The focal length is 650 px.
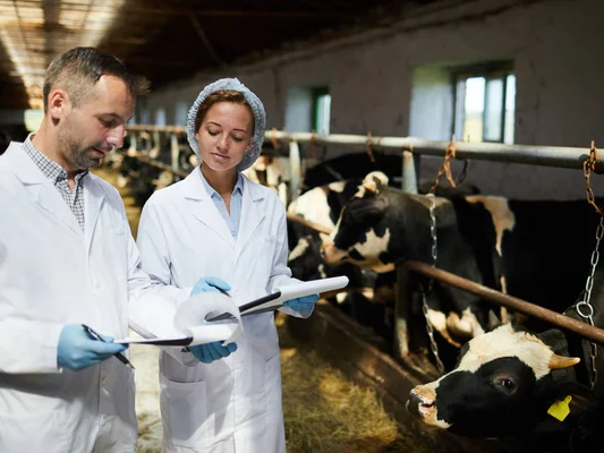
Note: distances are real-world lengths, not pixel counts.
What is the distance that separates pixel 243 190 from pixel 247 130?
0.80ft

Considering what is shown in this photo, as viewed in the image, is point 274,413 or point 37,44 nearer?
point 274,413

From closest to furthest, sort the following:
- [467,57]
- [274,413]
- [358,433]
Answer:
1. [274,413]
2. [358,433]
3. [467,57]

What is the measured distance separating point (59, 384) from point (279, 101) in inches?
373

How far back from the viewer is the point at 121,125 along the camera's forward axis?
192 cm

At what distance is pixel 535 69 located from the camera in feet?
18.2

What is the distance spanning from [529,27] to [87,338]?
507 centimetres

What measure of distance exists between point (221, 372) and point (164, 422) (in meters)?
0.29

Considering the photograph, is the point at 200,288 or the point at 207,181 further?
the point at 207,181

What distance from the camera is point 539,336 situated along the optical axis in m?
2.81

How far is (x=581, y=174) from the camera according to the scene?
508 cm

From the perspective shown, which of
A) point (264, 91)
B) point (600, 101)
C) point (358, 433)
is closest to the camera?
point (358, 433)

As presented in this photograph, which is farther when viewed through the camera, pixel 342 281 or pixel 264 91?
pixel 264 91

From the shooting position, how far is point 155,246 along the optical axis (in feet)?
7.57

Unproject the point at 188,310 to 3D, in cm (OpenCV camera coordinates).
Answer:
(-33, 24, 188)

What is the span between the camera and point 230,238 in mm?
2358

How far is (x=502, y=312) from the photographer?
4018 mm

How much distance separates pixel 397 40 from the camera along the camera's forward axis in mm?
7460

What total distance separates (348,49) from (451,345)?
5349 millimetres

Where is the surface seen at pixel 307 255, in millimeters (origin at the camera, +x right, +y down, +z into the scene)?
(49, 249, 5613)

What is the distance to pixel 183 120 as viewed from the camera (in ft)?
63.3

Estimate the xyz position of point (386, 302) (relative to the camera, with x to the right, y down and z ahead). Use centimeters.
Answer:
(66, 60, 508)

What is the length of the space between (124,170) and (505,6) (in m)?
11.9
